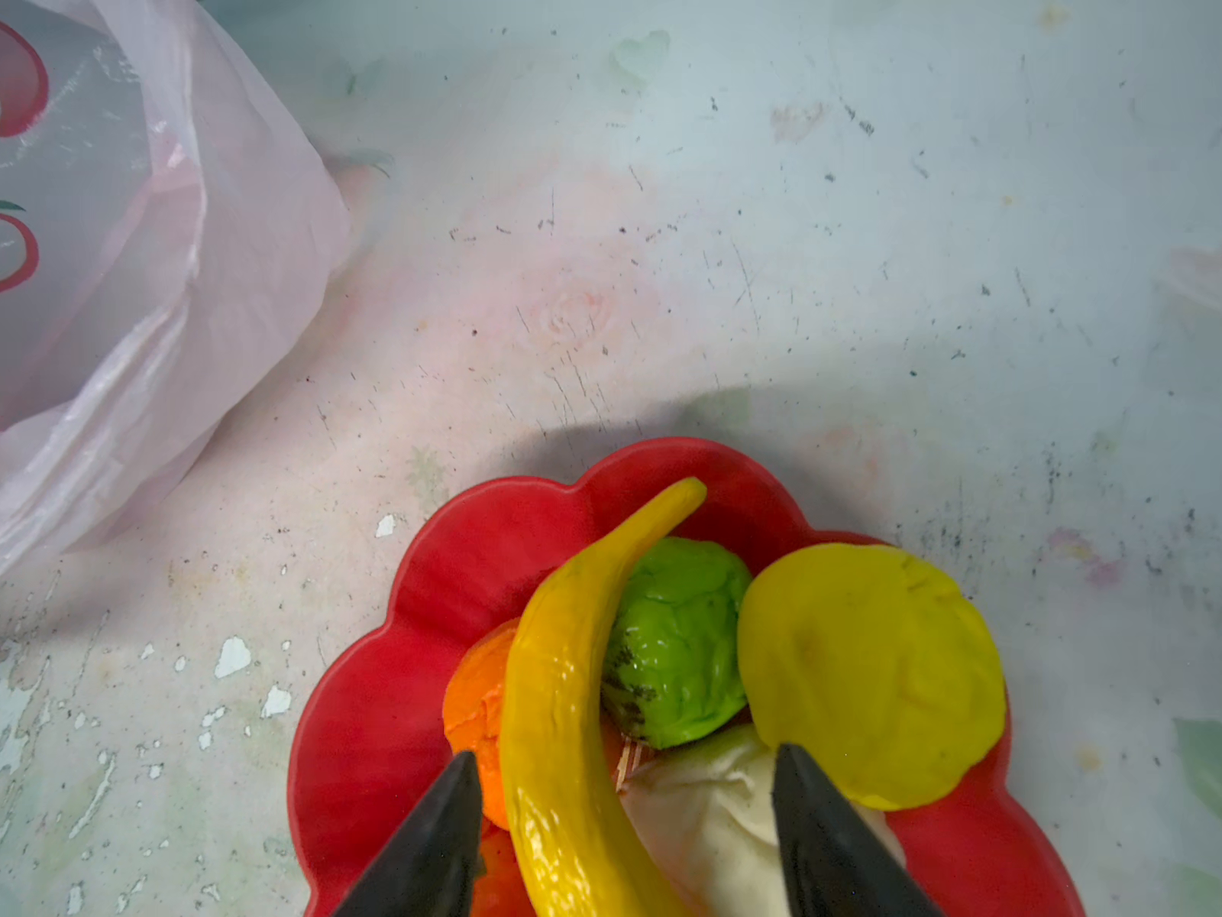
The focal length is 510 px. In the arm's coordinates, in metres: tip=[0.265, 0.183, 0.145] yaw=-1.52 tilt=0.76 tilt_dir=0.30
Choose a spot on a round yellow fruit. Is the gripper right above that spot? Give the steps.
Round yellow fruit: at (866, 668)
Spot straight below the gripper: (666, 715)
Offset right in the picture: about 0.052 m
Offset up in the picture: about 0.015 m
Picture right, in the arm's axes = (cos(yaw), sin(yaw)) = (cos(-1.52), sin(-1.52)) = (0.051, -0.999)
Picture up, in the arm's axes = (-sin(yaw), cos(yaw)) = (0.999, 0.051)
Move = offset right * picture right + offset up * picture up = 0.052 * (0.051, -0.999) + 0.015 * (0.999, 0.051) = (0.018, -0.051) m
Target = tip + move = (0.265, 0.183) + (0.018, -0.051) = (0.283, 0.132) m
Length of the move = sqrt(0.018^2 + (-0.051)^2) = 0.054 m
Lined up (within 0.02 m)? 0.054 >= 0.02, so no
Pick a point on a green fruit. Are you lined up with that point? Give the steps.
Green fruit: at (677, 643)
Spot straight below the gripper: (666, 715)
Offset right in the picture: about 0.005 m
Offset up in the picture: about 0.021 m
Picture right, in the arm's axes = (cos(yaw), sin(yaw)) = (cos(-1.52), sin(-1.52)) = (0.051, -0.999)
Picture up, in the arm's axes = (-sin(yaw), cos(yaw)) = (0.999, 0.051)
Move = offset right * picture right + offset up * picture up = 0.005 * (0.051, -0.999) + 0.021 * (0.999, 0.051) = (0.021, -0.004) m
Target = tip + move = (0.265, 0.183) + (0.021, -0.004) = (0.286, 0.179) m
Length of the move = sqrt(0.021^2 + (-0.004)^2) = 0.021 m
Lined up (within 0.02 m)? 0.021 >= 0.02, so no
